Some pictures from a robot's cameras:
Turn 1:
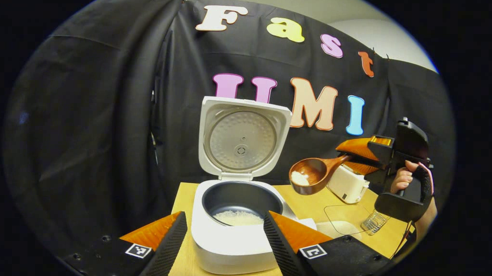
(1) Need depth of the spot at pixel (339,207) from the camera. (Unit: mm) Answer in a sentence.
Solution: The z-distance from the camera to the spot at pixel (339,207) is 535 mm.
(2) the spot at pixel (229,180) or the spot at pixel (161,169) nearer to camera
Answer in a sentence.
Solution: In this photo, of the spot at pixel (229,180) and the spot at pixel (161,169), the one closer to the camera is the spot at pixel (229,180).
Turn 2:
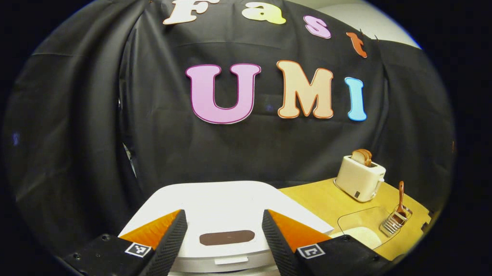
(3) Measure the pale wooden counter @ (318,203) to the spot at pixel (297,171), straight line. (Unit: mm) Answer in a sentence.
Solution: The actual distance between the pale wooden counter @ (318,203) and the spot at pixel (297,171) is close to 233 mm.
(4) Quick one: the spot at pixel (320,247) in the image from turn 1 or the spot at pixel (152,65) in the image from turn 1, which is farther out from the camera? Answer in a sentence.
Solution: Comparing the spot at pixel (152,65) in the image from turn 1 with the spot at pixel (320,247) in the image from turn 1, the object at greater depth is the spot at pixel (152,65) in the image from turn 1.
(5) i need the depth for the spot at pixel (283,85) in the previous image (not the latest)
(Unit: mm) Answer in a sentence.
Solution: The distance between the lens and the spot at pixel (283,85) in the previous image (not the latest) is 686 mm.
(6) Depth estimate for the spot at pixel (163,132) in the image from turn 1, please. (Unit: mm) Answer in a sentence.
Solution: The camera is separated from the spot at pixel (163,132) in the image from turn 1 by 591 mm.
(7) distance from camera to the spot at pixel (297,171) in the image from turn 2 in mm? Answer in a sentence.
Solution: Relative to the camera, the spot at pixel (297,171) in the image from turn 2 sits at a depth of 700 mm.
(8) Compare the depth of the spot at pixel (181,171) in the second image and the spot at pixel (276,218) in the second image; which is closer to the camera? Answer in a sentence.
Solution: For the spot at pixel (181,171) in the second image versus the spot at pixel (276,218) in the second image, closer to the camera is the spot at pixel (276,218) in the second image.
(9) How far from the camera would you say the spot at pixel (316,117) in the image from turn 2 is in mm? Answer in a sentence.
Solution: The range from the camera to the spot at pixel (316,117) in the image from turn 2 is 655 mm.
